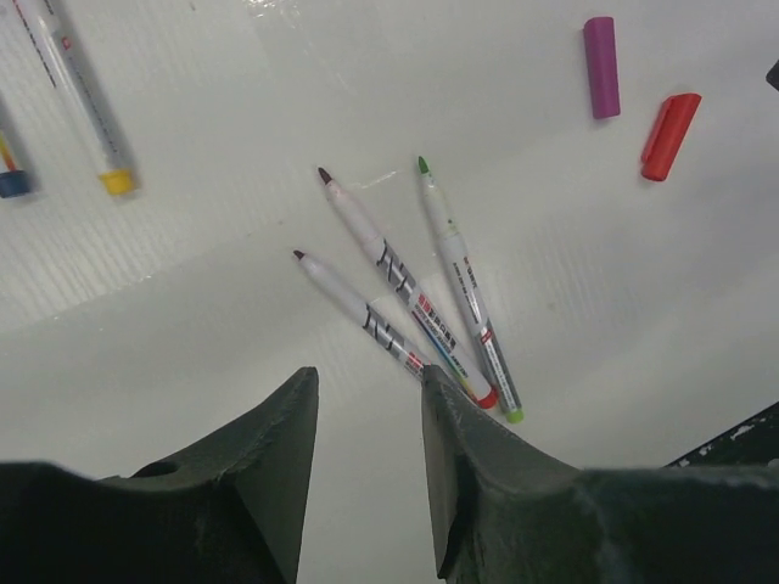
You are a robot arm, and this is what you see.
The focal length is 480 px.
Q: What's the approach distance from the fingertips to the blue cap? A rough figure will do.
A: 6 centimetres along the approach axis.
Q: Is the separation between the white pen @ <52, 43> and the tool tip below 9 centimetres? Answer yes or no.
A: No
Q: lateral delta fingertips to the blue cap
A rough figure will do.
A: From here, 12 centimetres to the left.
